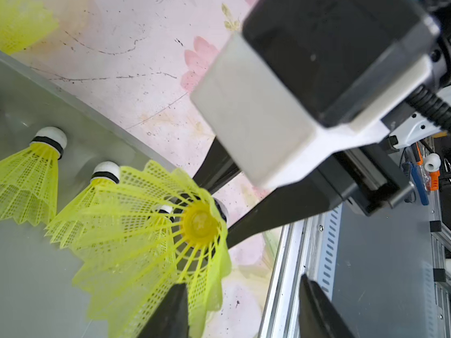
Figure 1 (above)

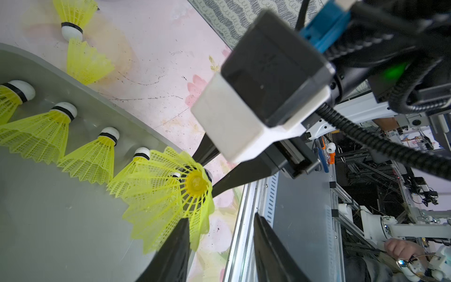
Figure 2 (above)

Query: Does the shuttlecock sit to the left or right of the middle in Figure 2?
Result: left
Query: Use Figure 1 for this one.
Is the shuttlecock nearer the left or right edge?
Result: left
